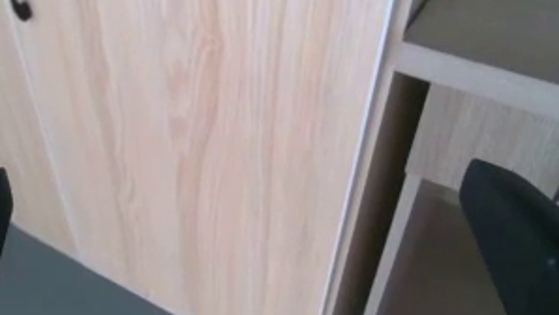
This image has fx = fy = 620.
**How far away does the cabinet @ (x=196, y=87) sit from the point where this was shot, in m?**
0.618m

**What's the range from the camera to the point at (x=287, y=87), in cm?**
57.2cm

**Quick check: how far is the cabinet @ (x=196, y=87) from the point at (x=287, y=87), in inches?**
4.0in

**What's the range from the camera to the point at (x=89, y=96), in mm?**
699mm

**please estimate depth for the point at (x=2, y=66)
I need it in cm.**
73.8cm

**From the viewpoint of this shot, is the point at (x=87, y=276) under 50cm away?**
no

